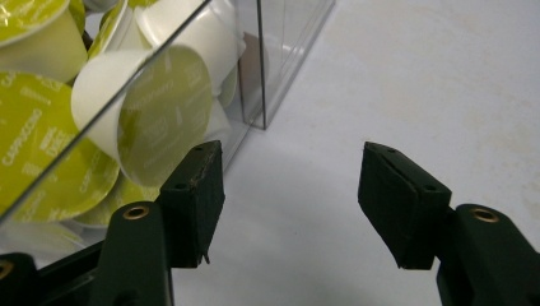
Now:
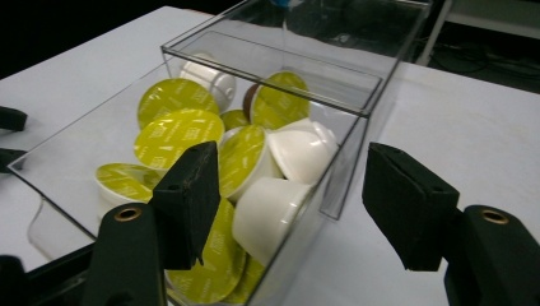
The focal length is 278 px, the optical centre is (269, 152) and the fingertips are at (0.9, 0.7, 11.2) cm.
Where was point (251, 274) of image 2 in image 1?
[131, 189]
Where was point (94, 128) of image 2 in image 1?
out of view
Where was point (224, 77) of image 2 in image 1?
out of view
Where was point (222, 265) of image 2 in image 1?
[70, 174]
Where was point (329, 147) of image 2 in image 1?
[226, 23]
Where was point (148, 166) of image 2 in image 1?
out of view
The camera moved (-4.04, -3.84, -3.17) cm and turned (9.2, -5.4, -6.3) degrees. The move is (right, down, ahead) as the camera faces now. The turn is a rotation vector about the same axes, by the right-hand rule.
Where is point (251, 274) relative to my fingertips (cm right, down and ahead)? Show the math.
In image 1: (131, 189)
Lens distortion: small
Without the rotation = (131, 189) rotated by (-9.2, 5.4, 6.3) degrees = (153, 219)
Disparity in x = 153 − 251 = -98 px
Pixels from centre = 153 − 269 = -116 px
Depth = (focal length × move right − pixels from centre × move ahead) / disparity = (278 × (-4.04) − (-116) × (-3.17)) / (-98) = (-1123.12 − 367.72) / (-98) = -1490.84 / (-98) = 15.2 cm
Right of the camera = (x − centre x) × depth / focal length = (251 − 269) × 15.2 / 278 = -1.0 cm
Down from the camera = (y − centre y) × depth / focal length = (274 − 152) × 15.2 / 278 = 6.7 cm
Offset = (right, down, depth) − fingertips = (-1.0, 6.7, 15.2) − (0.9, 0.7, 11.2) = (-1.9, 6.0, 4.0) cm
If I closed now, would that point be between the fingertips? no
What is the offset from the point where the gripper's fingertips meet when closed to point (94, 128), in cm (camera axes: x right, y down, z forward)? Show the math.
In image 1: out of view, so can't triangulate
Depth by eye ≈ 16.9 cm
Right of the camera = (x − centre x) × depth / focal length = (94 − 269) × 16.9 / 278 = -10.6 cm
Down from the camera = (y − centre y) × depth / focal length = (128 − 152) × 16.9 / 278 = -1.5 cm
Offset = (right, down, depth) − fingertips = (-10.6, -1.5, 16.9) − (0.9, 0.7, 11.2) = (-11.5, -2.2, 5.7) cm
If I closed now, would that point be between the fingertips? no
